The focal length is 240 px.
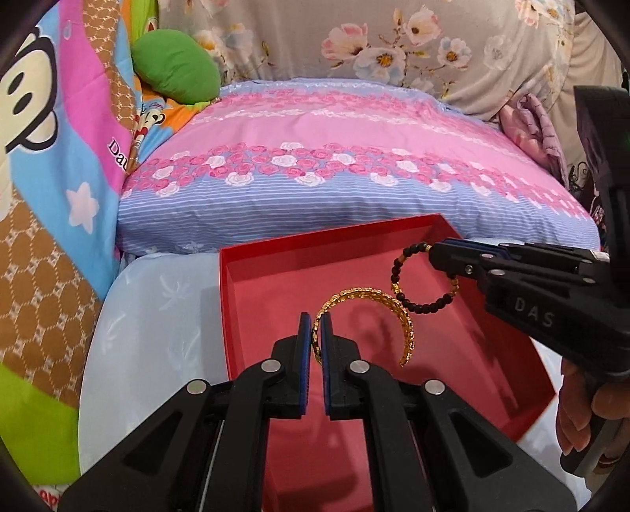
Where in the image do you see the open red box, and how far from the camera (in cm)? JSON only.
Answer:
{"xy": [315, 252], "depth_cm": 23.9}

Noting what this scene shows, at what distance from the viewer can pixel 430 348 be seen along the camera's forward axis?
0.19 metres

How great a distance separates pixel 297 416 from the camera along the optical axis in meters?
0.06

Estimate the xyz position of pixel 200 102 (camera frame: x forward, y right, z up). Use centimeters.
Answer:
(52.9, -32.6, 43.3)

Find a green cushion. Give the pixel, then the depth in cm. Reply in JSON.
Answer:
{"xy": [177, 71], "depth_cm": 42.6}

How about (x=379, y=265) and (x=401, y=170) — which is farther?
(x=401, y=170)

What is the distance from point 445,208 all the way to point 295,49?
83.9 centimetres

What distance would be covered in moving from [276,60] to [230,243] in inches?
33.12

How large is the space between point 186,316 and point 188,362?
4.7cm

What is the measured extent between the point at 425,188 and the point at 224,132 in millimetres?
375

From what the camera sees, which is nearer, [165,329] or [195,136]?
[165,329]

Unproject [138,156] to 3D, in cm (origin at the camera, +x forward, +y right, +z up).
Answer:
(32.0, -31.4, 17.7)

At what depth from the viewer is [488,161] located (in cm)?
44.8

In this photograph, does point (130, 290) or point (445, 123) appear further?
point (445, 123)

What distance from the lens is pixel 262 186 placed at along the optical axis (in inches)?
11.18

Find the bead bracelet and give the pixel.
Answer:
(398, 272)

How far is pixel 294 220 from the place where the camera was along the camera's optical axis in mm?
286

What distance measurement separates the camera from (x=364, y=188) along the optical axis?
29.4 cm

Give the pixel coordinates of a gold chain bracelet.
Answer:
(395, 308)

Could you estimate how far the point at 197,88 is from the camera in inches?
19.72

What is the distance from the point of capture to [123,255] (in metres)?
0.29
